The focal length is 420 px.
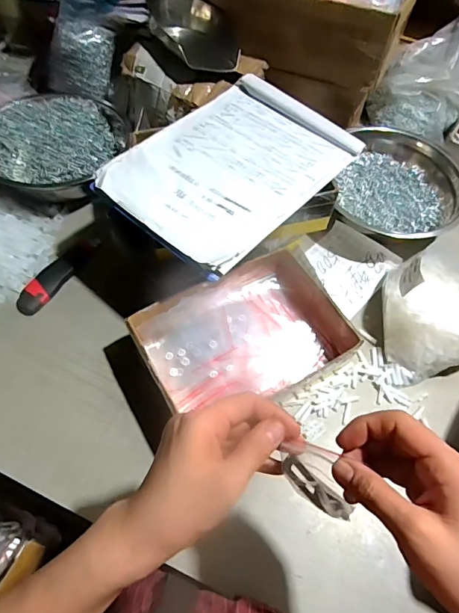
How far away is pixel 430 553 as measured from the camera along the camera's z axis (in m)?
0.244

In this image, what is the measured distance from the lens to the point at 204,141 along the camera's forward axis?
0.567m

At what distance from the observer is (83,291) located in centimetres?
61.8

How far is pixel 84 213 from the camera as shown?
70.4 centimetres

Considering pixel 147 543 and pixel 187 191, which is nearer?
pixel 147 543

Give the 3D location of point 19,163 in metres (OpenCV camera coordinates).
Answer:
(-0.353, -0.240, 0.705)

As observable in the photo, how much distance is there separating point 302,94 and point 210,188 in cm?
35.6

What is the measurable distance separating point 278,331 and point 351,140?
276 millimetres

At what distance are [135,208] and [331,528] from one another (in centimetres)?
43.5

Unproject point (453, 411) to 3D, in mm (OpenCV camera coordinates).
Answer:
(299, 140, 565)

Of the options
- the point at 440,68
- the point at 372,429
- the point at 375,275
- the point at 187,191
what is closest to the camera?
the point at 372,429

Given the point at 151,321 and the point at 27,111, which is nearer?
the point at 151,321

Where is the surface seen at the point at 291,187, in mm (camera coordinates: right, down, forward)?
(78, -149, 530)

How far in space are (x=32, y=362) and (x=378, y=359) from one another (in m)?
0.478

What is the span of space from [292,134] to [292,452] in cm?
43.1

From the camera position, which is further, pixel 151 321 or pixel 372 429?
pixel 151 321

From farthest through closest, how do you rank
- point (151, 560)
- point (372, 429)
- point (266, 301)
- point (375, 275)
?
1. point (375, 275)
2. point (266, 301)
3. point (372, 429)
4. point (151, 560)

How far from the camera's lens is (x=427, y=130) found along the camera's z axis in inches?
30.93

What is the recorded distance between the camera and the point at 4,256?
62.5 cm

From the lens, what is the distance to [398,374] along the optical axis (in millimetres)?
576

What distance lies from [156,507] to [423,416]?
41.9 centimetres

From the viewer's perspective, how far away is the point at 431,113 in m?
0.789

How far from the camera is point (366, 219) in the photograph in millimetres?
696
